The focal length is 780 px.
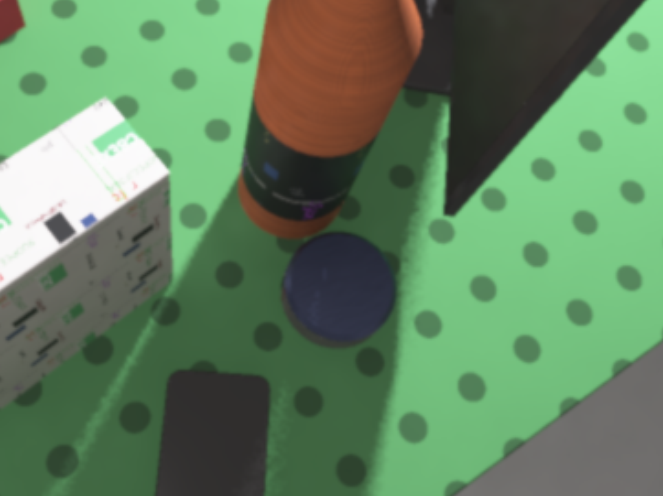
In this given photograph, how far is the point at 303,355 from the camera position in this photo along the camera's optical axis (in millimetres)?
602

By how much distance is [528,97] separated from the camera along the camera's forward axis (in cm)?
42.8

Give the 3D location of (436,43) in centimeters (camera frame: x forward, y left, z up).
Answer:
(70.5, -9.5, 18.5)

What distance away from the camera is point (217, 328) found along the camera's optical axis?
597mm

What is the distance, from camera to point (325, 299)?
0.583m

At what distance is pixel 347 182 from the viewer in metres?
0.547

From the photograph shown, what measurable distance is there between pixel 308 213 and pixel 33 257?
0.236 m

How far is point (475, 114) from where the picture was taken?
52.3cm

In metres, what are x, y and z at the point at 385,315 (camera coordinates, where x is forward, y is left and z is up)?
(0.588, -0.039, -0.049)

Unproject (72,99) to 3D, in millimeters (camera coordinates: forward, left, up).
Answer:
(636, 216, 124)

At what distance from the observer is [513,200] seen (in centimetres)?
67.7

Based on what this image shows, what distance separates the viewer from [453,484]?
1.942 ft

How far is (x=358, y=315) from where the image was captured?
1.913ft
